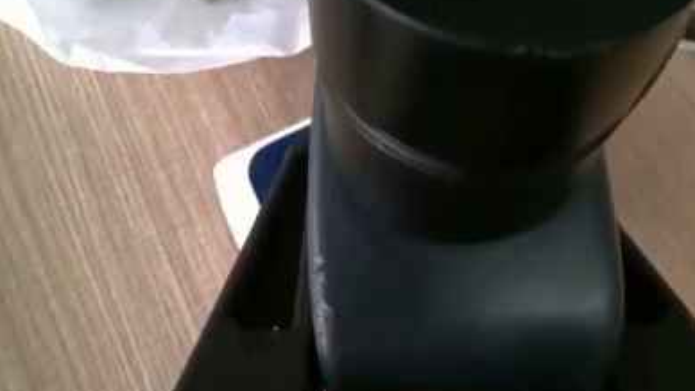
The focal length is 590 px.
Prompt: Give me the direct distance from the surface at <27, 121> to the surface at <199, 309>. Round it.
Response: approx 13 centimeters

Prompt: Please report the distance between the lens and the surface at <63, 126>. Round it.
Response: 30 centimeters.

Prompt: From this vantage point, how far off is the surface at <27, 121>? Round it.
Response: Maybe 30 centimeters.

